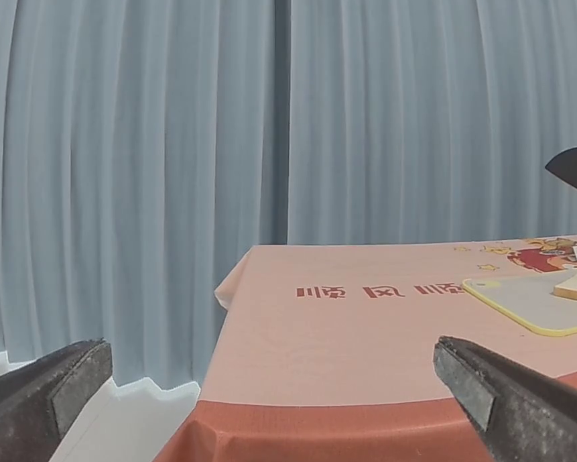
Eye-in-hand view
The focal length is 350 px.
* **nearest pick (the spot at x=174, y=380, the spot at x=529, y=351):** The spot at x=529, y=351
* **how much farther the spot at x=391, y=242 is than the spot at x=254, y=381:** 104.8 cm
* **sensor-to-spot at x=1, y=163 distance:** 119.3 cm
